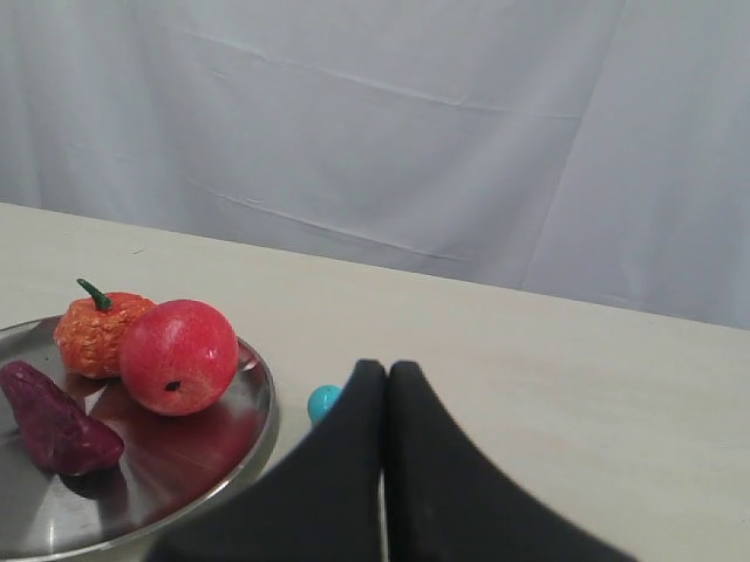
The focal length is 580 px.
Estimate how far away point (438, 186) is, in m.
1.042
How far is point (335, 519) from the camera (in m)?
0.061
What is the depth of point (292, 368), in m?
0.499
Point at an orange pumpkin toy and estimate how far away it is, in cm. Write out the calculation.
Pixel: (89, 330)
Edge pixels: (80, 374), (115, 292)
Apparent size = √((115 − 80)² + (374 − 292)²) = 89 px
Physical size ≈ 6.9 cm
Depth = focal length × physical size / apparent size = 580 × 6.9 / 89 = 45.0 cm
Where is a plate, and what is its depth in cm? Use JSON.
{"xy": [178, 461], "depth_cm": 38.1}
